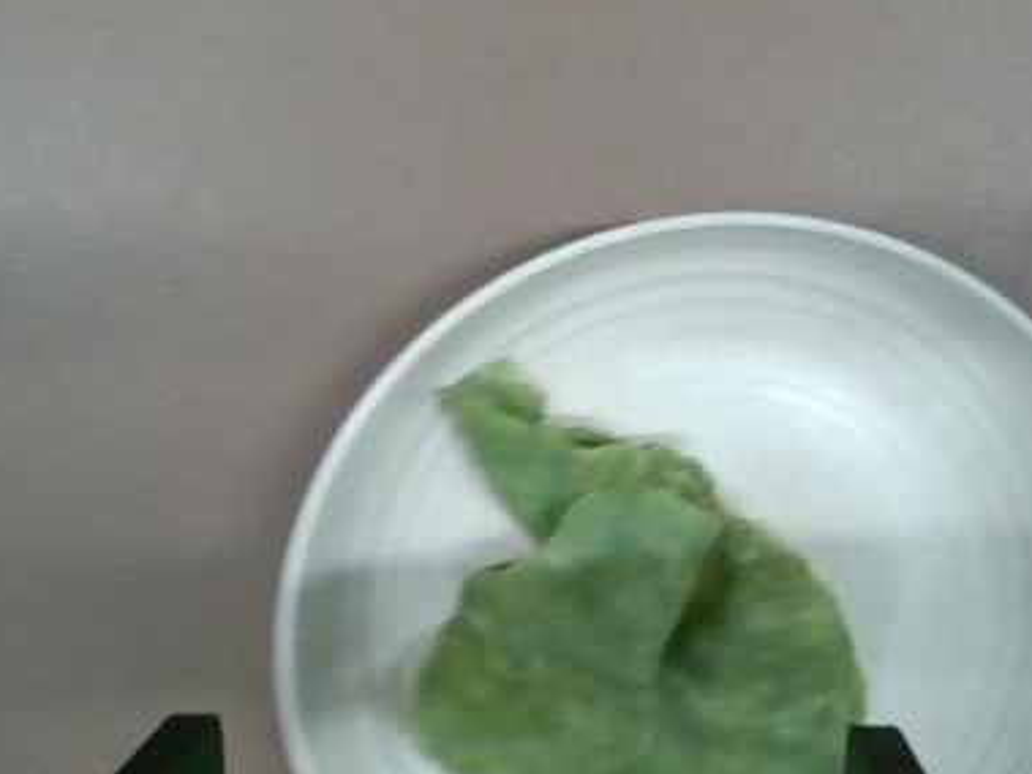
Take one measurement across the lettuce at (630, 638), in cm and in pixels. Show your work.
Actual size ≈ 9.6 cm
Endpoints: (449, 622), (853, 659)
Size in pixels = √((853 - 449)² + (659 - 622)²) = 406 px
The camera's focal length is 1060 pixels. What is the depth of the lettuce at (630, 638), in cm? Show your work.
Depth = focal length · actual size / size in pixels = 1060 · 9.6 / 406 = 25.1 cm
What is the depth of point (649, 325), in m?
0.242
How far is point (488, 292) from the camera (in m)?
0.221
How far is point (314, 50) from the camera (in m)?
0.237
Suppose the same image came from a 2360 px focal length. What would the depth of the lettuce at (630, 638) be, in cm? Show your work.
Depth = focal length · actual size / size in pixels = 2360 · 9.6 / 406 = 55.8 cm
